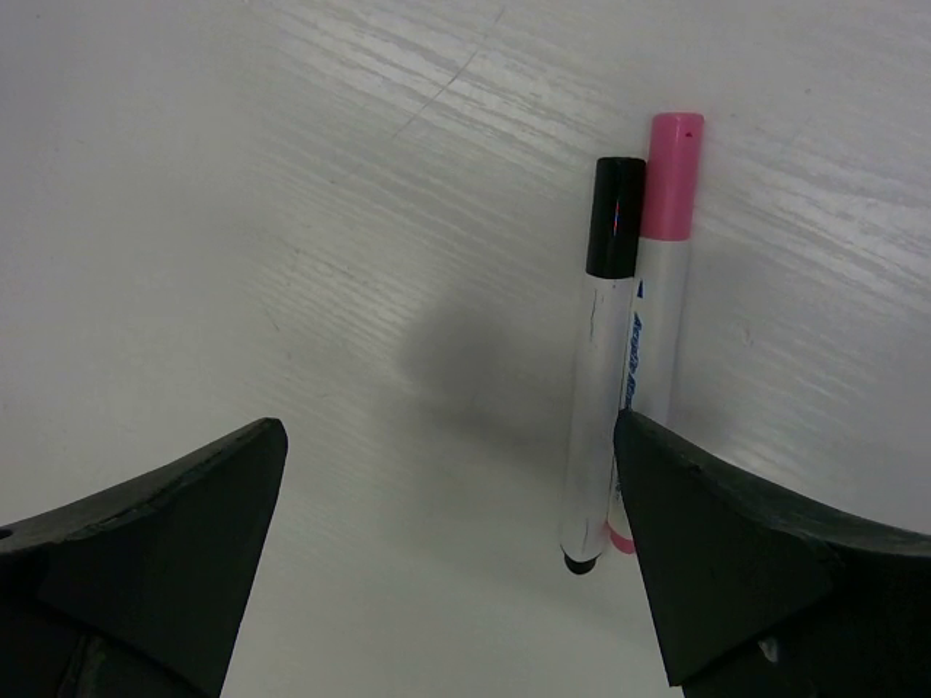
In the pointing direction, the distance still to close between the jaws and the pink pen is 3.2 cm.
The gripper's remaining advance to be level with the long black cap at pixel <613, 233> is 3.7 cm.
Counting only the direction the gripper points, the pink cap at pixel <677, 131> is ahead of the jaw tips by 4.9 cm.
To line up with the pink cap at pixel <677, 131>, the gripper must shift right.
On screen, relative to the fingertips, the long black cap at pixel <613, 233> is higher.
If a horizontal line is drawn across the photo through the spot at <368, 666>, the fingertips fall above it.
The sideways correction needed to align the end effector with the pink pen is 5.6 cm right.
